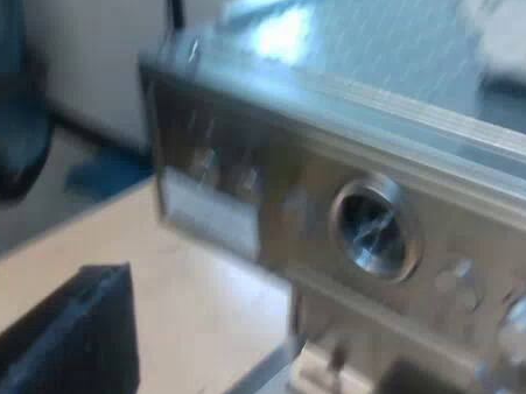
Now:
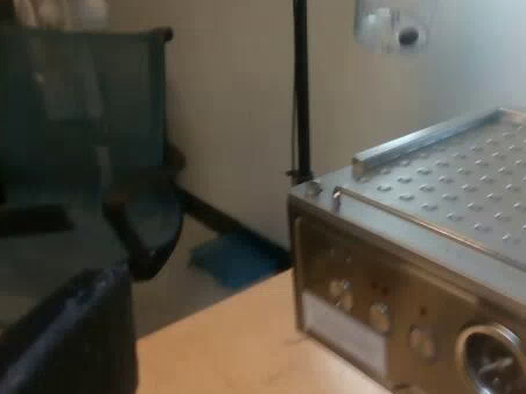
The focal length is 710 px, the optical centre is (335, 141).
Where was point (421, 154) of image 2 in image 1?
[295, 5]
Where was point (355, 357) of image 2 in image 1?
[225, 237]
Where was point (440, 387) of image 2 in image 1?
[320, 258]
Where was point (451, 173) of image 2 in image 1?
[329, 22]
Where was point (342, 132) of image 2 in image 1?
hidden
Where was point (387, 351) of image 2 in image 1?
[259, 226]
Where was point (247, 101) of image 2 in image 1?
[118, 2]
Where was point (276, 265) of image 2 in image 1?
hidden
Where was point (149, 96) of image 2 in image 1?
out of view
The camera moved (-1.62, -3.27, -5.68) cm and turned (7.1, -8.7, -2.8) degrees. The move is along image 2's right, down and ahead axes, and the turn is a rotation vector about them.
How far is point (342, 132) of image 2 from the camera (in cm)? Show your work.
Same point in image 1: hidden, so can't triangulate
Depth by eye: about 176.4 cm
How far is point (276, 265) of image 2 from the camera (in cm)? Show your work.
Same point in image 1: hidden, so can't triangulate
Depth by eye: about 236.7 cm
